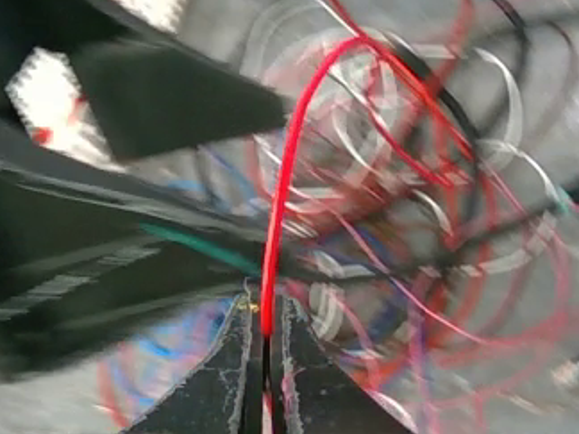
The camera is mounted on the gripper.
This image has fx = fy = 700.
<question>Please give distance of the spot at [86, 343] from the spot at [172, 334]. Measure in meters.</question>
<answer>It's about 0.288 m.</answer>
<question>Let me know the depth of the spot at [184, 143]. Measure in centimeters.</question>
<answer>27.3 cm from the camera.</answer>
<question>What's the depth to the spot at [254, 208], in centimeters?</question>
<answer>48.1 cm from the camera.</answer>
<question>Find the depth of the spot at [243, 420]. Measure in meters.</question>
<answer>The spot at [243, 420] sits about 0.085 m away.</answer>
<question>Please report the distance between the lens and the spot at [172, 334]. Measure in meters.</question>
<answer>Estimated at 0.473 m.</answer>
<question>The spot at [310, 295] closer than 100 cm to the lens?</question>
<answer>Yes.</answer>
